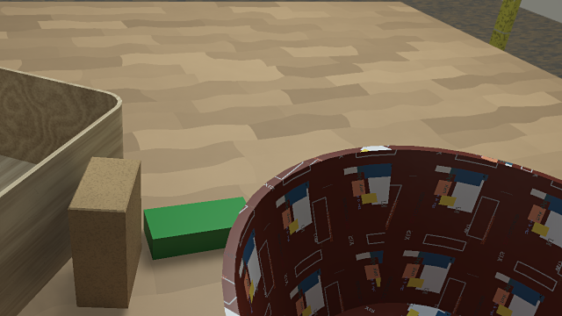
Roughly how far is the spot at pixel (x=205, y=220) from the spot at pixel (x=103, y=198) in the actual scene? around 9.5 centimeters
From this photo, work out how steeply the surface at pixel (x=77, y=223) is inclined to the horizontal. around 90 deg
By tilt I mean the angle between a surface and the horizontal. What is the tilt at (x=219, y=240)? around 90 deg
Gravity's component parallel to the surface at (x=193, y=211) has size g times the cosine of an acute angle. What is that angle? around 90 deg
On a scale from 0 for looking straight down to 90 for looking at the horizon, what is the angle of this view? around 60 deg
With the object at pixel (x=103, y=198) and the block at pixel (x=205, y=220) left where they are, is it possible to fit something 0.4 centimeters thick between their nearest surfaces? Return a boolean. true
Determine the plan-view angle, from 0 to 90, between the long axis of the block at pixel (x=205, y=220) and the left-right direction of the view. around 22 deg
